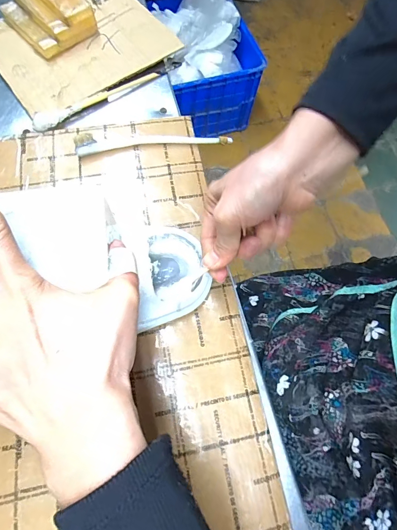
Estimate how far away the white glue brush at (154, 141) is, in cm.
35.3
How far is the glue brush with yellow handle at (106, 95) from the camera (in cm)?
38.3
